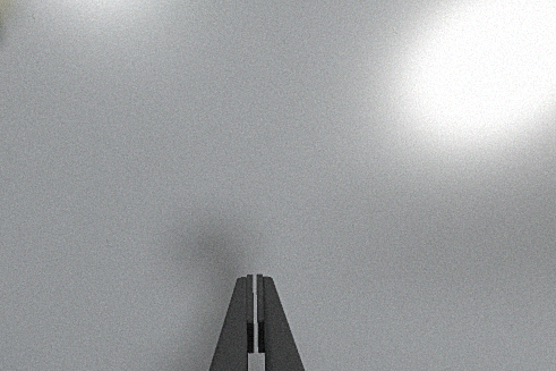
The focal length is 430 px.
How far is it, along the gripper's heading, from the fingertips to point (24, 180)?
0.06 metres.

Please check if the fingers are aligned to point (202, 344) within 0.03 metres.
No.

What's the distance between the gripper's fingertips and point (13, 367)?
0.11 metres.

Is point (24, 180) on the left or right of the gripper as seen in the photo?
Left.

